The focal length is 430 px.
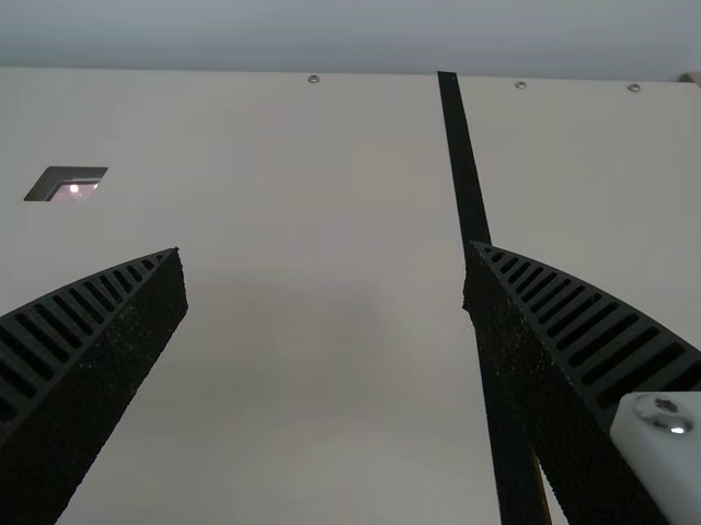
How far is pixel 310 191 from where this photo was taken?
1.321 ft

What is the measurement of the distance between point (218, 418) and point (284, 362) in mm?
54

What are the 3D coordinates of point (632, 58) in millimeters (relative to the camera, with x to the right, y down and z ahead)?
(370, -268, 560)

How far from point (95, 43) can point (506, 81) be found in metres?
0.542

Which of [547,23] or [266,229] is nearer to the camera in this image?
[266,229]

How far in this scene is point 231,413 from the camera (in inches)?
10.82

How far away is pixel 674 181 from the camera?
416mm

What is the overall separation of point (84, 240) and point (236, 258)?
13.5 cm

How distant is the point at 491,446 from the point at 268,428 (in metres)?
0.138

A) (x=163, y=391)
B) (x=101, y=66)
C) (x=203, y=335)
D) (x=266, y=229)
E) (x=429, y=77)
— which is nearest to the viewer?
(x=163, y=391)

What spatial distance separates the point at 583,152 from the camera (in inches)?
17.40

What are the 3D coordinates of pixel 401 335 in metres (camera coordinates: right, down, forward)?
(0.036, 0.053, 0.310)

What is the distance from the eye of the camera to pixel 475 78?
53.1 cm

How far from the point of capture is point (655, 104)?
497 millimetres

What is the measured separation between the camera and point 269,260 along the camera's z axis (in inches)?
13.84

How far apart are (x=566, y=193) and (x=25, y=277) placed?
47.5cm

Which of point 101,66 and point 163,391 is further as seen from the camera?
point 101,66

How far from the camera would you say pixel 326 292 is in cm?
33.3

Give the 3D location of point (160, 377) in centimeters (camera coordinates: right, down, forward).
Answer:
(-12.9, 7.9, 28.9)

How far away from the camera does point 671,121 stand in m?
0.476

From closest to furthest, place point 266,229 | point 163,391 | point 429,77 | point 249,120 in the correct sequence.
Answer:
point 163,391
point 266,229
point 249,120
point 429,77

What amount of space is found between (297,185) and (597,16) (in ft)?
1.447
